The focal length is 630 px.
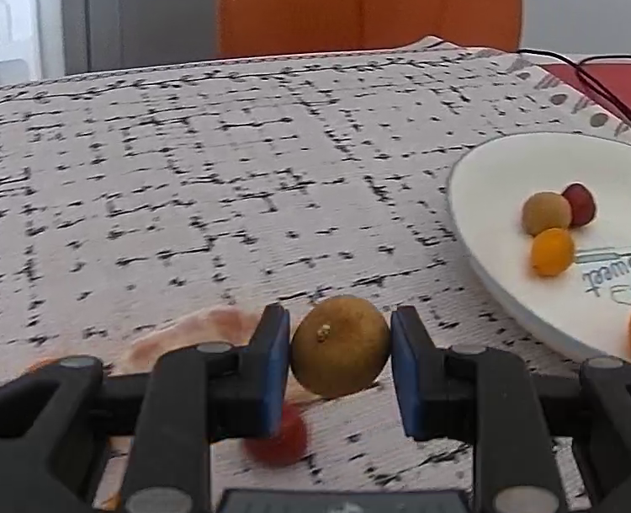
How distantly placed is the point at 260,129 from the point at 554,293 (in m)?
0.220

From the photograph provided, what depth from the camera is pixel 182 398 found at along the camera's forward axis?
8.7cm

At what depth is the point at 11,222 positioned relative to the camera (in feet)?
1.015

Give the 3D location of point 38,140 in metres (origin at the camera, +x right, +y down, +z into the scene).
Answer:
(-0.184, -0.072, 0.381)

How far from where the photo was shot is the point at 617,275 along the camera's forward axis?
316mm

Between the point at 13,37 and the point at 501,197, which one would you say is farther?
the point at 13,37

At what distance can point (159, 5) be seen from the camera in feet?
5.154

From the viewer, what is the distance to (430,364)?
11.3cm

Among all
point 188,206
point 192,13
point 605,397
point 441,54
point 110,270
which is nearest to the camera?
point 605,397

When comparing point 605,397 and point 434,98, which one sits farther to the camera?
point 434,98

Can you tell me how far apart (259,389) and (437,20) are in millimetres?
843

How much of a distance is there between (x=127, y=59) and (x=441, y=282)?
1546 millimetres

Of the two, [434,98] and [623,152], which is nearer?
[623,152]

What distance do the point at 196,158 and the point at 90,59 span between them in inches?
55.30

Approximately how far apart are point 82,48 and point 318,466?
1.603m

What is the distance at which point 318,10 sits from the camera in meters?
0.754

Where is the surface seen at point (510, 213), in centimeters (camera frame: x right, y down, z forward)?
(10.8, -2.2, 33.7)

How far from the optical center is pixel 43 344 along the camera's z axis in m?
0.246

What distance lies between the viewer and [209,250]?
0.307m

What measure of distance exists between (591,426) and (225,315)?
181 mm

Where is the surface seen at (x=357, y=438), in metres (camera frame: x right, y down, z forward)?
(0.016, 0.070, 0.234)

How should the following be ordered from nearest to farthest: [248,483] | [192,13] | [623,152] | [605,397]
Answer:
[605,397]
[248,483]
[623,152]
[192,13]

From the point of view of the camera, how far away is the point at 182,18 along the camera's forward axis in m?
1.620
